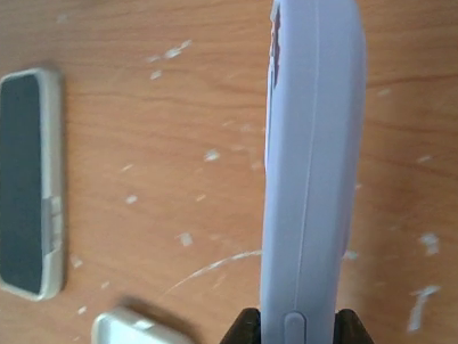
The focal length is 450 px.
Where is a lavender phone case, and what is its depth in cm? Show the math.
Pixel: (317, 76)
Edge pixels: (264, 217), (350, 220)
Apparent size = sqrt((350 - 264)**2 + (220 - 217)**2) = 86 px
True size ~ 1.2 cm
Distance = focal length * true size / apparent size = 450 * 1.2 / 86 = 6.3 cm
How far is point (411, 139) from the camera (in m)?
0.159
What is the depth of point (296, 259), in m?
0.065
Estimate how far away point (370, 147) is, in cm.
16.8
